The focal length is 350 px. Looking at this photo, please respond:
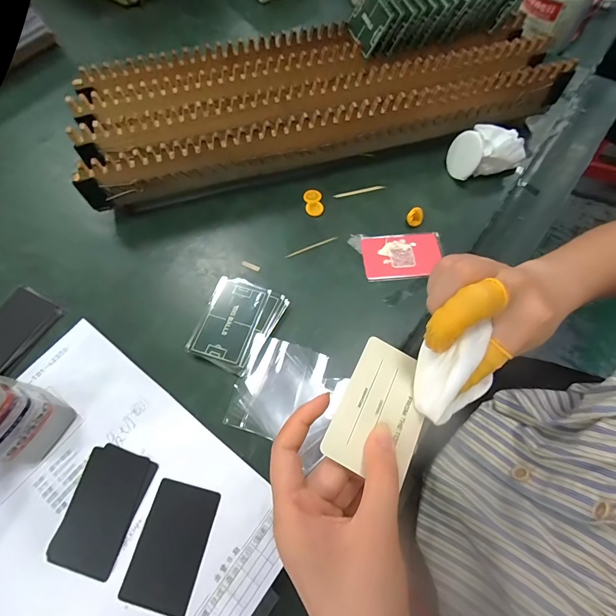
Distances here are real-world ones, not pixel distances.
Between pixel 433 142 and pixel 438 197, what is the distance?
8.1 centimetres

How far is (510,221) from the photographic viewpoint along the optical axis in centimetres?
42.4

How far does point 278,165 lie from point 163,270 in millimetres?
182

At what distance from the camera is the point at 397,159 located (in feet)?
1.450

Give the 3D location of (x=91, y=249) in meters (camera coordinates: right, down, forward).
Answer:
(-0.251, -0.068, 0.401)

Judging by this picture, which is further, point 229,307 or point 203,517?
point 229,307

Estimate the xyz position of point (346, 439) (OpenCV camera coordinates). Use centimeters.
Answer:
(2.3, 7.9, 21.0)

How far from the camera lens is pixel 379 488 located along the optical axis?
188 mm

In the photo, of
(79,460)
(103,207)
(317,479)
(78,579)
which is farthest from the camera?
(103,207)

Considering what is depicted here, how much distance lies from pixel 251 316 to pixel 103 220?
230 millimetres

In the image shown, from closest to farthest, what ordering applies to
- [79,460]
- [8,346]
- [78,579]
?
[78,579]
[79,460]
[8,346]

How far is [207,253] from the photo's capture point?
39.4 cm

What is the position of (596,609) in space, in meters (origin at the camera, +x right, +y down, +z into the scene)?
(0.159, 0.166, 0.190)

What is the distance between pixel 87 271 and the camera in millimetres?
388

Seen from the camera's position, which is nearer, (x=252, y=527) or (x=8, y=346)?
(x=252, y=527)

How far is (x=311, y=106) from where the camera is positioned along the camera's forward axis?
41.8 cm

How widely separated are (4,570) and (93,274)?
269 millimetres

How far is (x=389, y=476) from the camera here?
191 millimetres

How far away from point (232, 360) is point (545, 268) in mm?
276

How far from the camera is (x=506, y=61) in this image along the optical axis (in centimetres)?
43.4

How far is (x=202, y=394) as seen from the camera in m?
0.325

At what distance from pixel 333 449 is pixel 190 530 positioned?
16.3 centimetres
